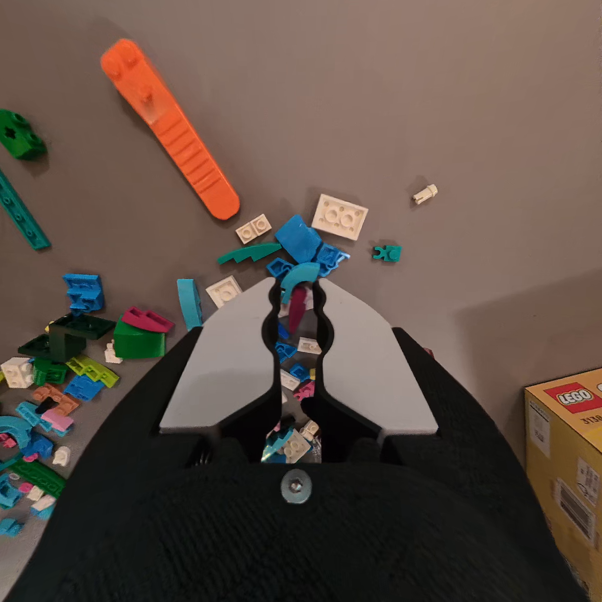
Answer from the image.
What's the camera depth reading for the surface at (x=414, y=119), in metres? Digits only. 0.12
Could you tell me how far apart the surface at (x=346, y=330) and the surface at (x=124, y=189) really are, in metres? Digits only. 0.12
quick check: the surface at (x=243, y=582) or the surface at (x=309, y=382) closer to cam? surface at (x=243, y=582)
